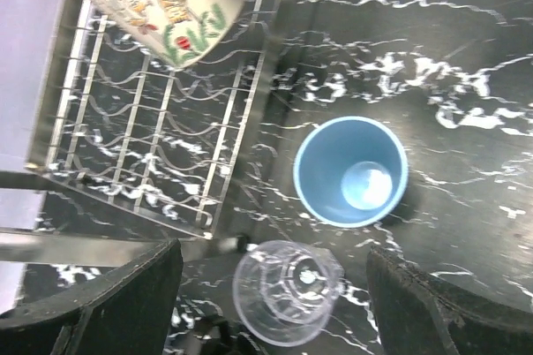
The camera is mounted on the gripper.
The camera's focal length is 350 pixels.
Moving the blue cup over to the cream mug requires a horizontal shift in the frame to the left.
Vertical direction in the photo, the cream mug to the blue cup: down.
